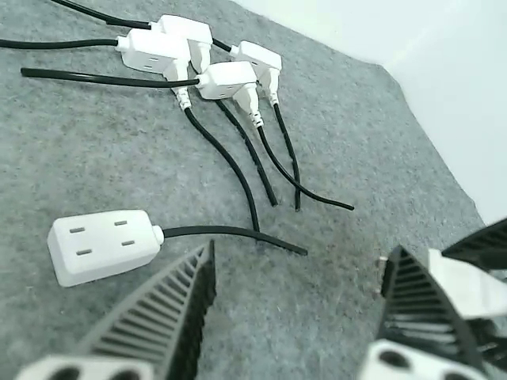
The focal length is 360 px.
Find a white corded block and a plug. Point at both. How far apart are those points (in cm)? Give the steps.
White corded block: pixel (196, 32), depth ≈ 32.3 cm
Plug: pixel (92, 247), depth ≈ 17.7 cm
Difference across the image ≈ 17.4 cm
Depth difference = 32.3 − 17.7 = 14.6 cm
Total distance = √(difference across the image² + depth difference²) = √(17.4² + 14.6²) = 22.7 cm
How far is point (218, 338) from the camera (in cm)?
21.2
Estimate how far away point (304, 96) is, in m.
0.454
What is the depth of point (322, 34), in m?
0.595
